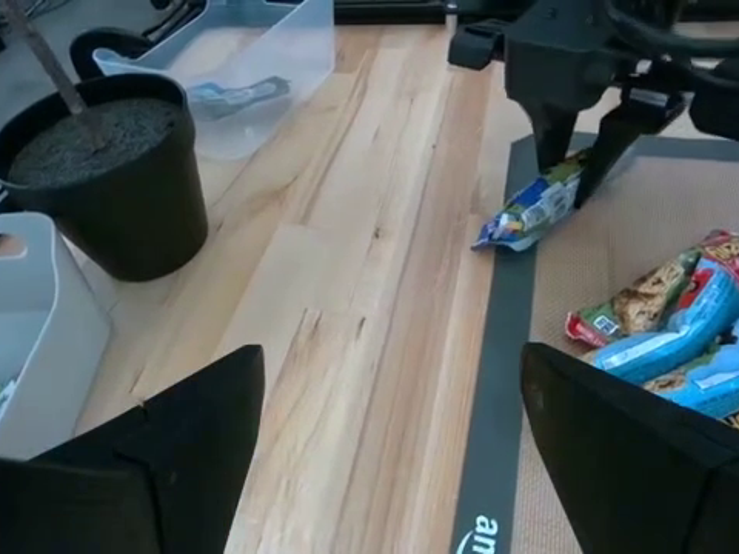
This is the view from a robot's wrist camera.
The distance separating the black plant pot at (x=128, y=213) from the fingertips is 9.1 in.
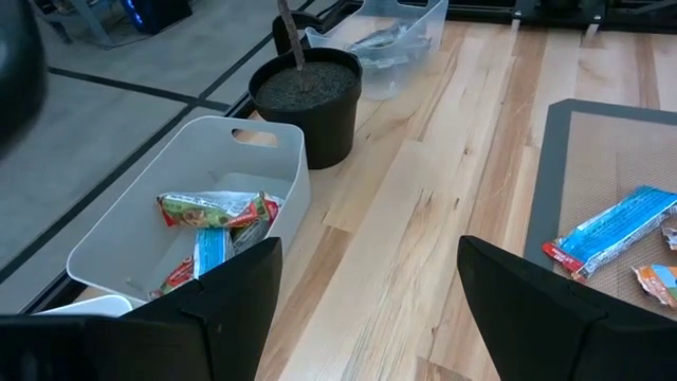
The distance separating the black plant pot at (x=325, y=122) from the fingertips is 10.2 in.
